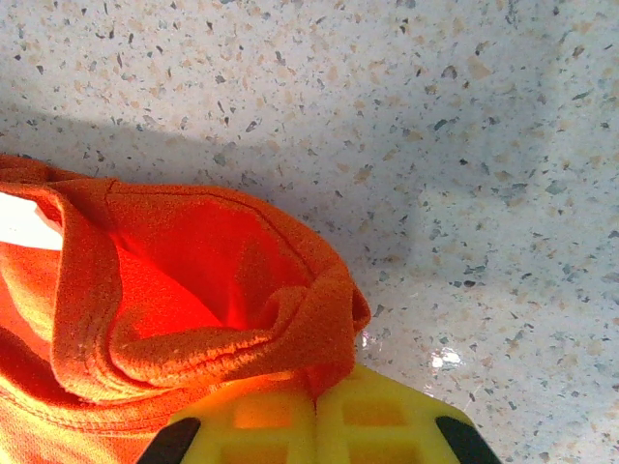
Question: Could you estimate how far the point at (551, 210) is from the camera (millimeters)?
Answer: 98

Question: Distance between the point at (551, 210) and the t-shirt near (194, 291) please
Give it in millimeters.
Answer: 101

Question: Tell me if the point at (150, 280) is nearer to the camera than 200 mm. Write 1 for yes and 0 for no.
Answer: 1

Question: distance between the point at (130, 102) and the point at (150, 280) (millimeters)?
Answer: 55

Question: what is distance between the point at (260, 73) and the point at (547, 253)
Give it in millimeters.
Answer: 92

